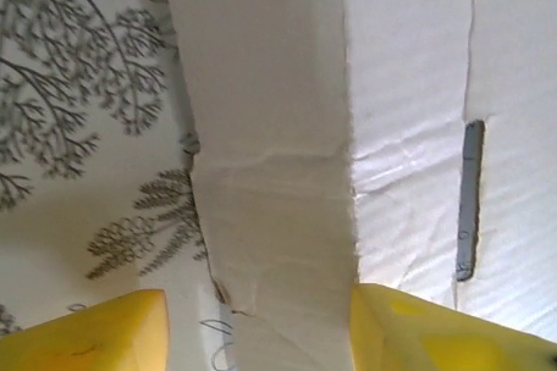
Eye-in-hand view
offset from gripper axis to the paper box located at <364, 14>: right: 0.6in, then up: 2.2in
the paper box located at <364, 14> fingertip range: 2.3in
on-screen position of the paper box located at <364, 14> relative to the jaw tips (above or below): above
